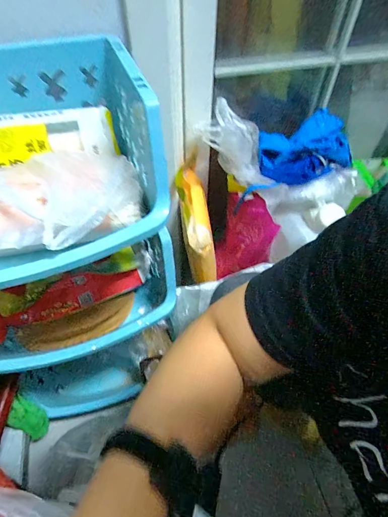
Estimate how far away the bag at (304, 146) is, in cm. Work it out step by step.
Endpoints: (259, 166), (346, 134)
Real size ≈ 22.0 cm
Apparent size = √((346 - 259)² + (166 - 134)²) = 93 px
Focal length ≈ 300 px
Distance = focal length × real size / apparent size = 300 × 22.0 / 93 = 71.0 cm
